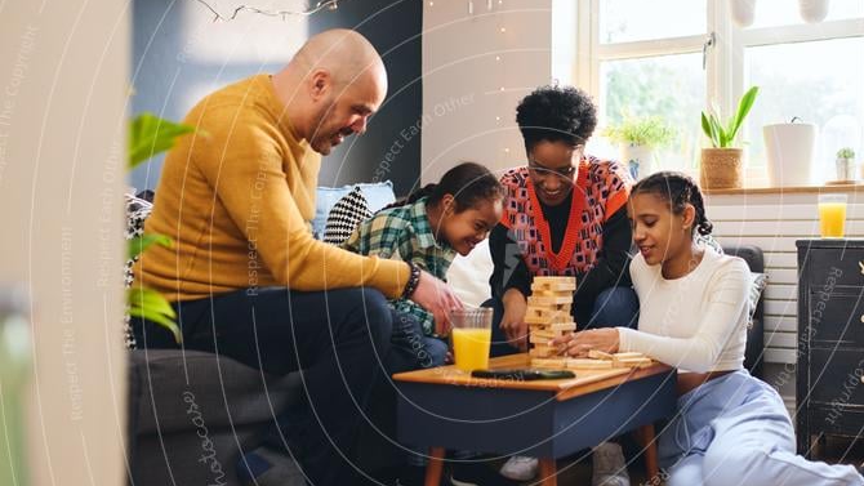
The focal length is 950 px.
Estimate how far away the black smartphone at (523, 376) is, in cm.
141.5
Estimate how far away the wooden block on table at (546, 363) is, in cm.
161.3
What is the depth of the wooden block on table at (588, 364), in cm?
159.2
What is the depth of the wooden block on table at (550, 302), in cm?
170.7
